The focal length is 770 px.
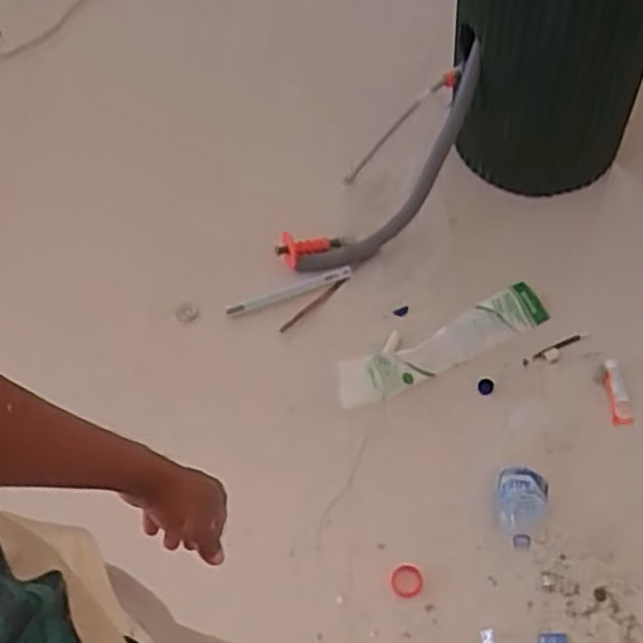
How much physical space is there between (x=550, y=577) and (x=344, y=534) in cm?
38.6

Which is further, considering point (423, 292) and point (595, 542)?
point (423, 292)

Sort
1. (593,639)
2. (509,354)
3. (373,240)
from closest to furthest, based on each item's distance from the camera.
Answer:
(593,639)
(509,354)
(373,240)

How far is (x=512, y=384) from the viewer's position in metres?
1.52

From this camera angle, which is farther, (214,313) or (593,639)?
(214,313)

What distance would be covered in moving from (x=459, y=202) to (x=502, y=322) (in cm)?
29.3

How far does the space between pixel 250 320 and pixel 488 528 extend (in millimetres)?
666

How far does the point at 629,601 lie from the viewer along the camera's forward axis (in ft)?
4.19

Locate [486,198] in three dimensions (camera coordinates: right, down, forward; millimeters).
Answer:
(379, -271, 1764)

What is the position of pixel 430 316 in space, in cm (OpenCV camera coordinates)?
(23.3, -0.7, 162.5)

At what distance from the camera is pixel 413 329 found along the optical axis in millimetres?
1617

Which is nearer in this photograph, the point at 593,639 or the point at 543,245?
the point at 593,639

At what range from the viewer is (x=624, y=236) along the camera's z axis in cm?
170.7

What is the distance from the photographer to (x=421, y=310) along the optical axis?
1636 mm

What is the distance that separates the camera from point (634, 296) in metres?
1.62

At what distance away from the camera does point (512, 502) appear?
1336mm

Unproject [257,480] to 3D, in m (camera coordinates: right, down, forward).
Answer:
(-0.123, 0.316, 1.515)

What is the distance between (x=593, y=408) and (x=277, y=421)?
2.117ft

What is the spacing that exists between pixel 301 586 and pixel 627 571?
0.59m

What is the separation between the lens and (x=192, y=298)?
5.856 ft

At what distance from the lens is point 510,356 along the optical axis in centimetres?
154.7

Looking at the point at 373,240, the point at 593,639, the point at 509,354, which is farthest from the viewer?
the point at 373,240

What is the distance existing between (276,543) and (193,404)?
0.42 metres
